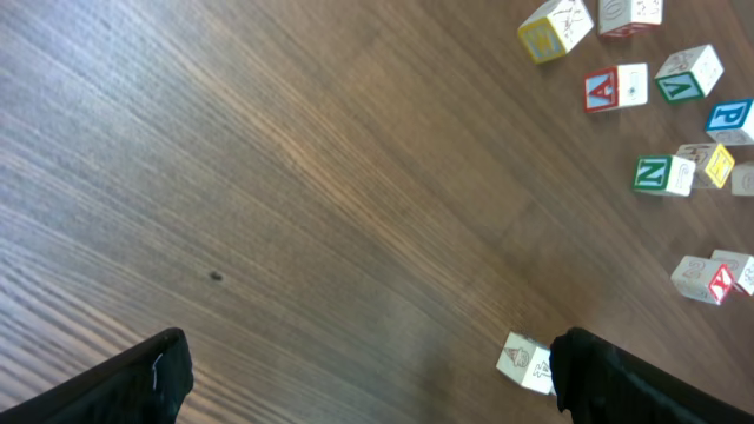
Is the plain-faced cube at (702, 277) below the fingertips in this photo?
No.
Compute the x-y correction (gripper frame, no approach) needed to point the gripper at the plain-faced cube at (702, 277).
29.4 centimetres right, then 13.0 centimetres down.
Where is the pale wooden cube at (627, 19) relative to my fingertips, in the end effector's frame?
18.2 centimetres right, then 7.8 centimetres up, then 23.9 centimetres forward.
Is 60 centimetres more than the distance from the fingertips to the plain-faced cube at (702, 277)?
Yes.
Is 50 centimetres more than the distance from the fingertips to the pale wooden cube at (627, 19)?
Yes.
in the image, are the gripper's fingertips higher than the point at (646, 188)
No.
